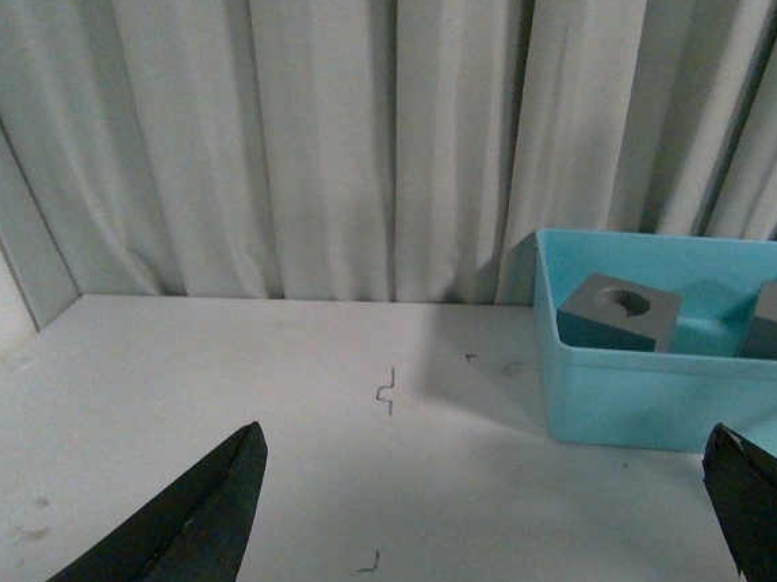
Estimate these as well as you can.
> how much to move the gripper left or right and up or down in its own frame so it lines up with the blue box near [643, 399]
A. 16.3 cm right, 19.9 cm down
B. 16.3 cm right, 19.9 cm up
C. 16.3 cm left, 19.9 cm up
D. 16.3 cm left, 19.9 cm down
A
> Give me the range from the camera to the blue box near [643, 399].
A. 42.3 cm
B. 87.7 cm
A
